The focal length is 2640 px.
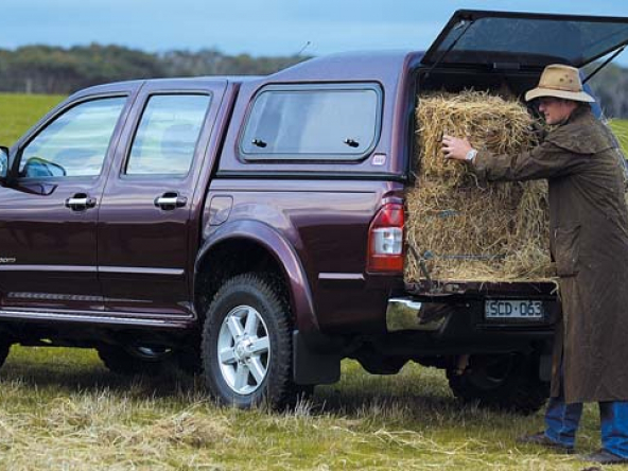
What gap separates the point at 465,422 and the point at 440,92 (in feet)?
6.96

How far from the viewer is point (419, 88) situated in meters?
15.3

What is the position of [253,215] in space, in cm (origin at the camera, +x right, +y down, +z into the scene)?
(-36, -12, 1554)

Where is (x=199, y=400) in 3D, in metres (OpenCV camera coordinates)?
(-0.71, 1.03, 16.51)

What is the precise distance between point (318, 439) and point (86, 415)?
1327 mm

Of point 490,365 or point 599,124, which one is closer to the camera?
point 599,124

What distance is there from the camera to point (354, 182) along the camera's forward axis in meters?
14.7

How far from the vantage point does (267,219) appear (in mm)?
15376

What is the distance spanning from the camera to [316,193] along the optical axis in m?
15.0

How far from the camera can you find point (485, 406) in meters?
17.8

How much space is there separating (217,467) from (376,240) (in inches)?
95.3

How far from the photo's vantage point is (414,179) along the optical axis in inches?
579

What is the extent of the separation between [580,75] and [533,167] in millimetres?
2254

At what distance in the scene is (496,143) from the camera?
49.8 feet

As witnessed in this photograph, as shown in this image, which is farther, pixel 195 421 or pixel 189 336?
pixel 189 336

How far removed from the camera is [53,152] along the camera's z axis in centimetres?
1801

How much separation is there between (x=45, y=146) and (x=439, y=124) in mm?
4192

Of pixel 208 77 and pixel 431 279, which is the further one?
pixel 208 77

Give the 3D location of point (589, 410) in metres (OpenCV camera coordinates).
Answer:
(1.93, 1.22, 18.50)

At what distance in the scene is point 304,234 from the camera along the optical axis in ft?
49.3

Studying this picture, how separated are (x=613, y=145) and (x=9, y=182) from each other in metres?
4.87
